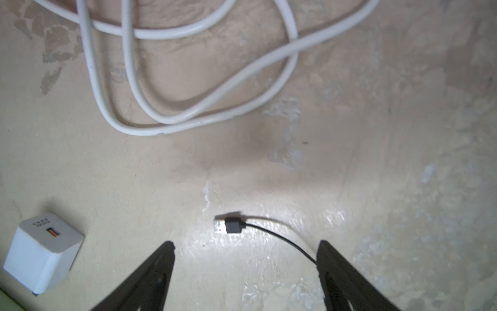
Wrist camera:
**Question:** By how much should the gripper move forward to bring its tips level with the white charger block located at (45, 244)? No need to be exact.
**Answer:** Approx. 5 cm.

**Question:** am i left of the white charger block located at (45, 244)
**Answer:** nope

